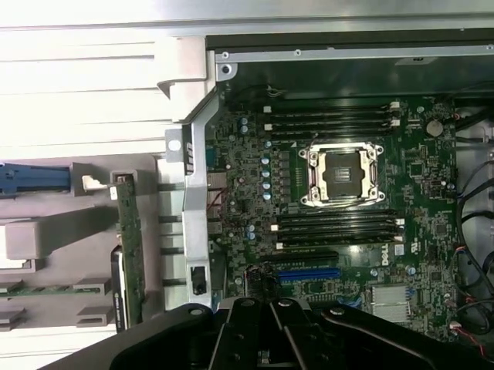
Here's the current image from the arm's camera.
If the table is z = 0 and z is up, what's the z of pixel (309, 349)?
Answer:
approximately 30.1cm
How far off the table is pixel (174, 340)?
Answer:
approximately 28.7cm
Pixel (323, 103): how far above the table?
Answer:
approximately 1.8cm
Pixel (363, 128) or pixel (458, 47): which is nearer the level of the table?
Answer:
pixel (363, 128)
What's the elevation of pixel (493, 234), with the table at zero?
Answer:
approximately 0.0cm
